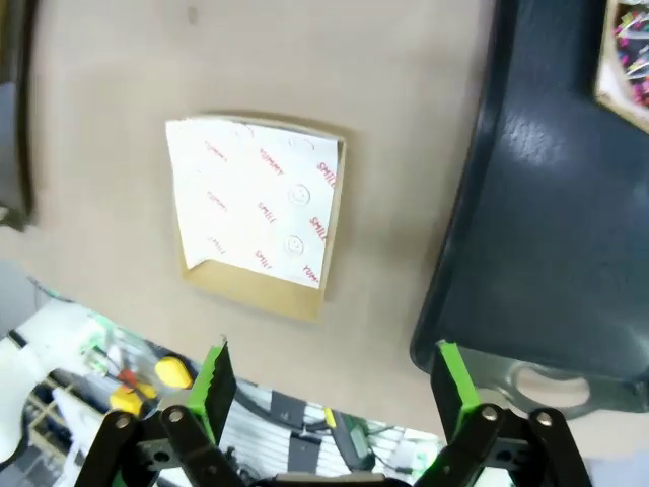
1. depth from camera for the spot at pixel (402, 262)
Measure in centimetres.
Estimated at 28.0 centimetres.
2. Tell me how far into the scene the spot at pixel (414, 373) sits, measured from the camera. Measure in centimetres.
I'd say 32.0 centimetres.
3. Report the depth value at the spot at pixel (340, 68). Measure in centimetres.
Somewhere near 23.4 centimetres.
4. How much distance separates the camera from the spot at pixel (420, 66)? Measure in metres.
The camera is 0.219 metres from the spot at pixel (420, 66).
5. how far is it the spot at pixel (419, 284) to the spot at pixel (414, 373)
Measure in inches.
Approximately 3.7 inches.
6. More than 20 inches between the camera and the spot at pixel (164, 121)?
No
